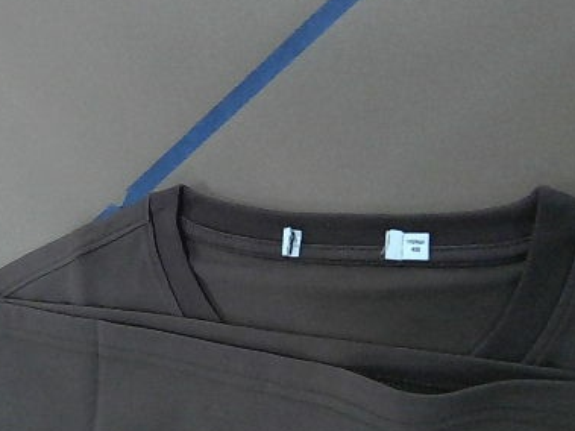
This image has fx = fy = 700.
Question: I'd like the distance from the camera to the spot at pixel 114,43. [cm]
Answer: 37 centimetres.

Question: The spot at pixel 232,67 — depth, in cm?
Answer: 34 centimetres.

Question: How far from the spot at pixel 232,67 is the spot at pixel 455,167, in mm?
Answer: 117 millimetres.

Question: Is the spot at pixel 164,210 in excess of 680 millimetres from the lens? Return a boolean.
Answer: False

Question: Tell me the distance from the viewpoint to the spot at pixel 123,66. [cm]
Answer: 37 centimetres.

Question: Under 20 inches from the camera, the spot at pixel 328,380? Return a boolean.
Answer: True

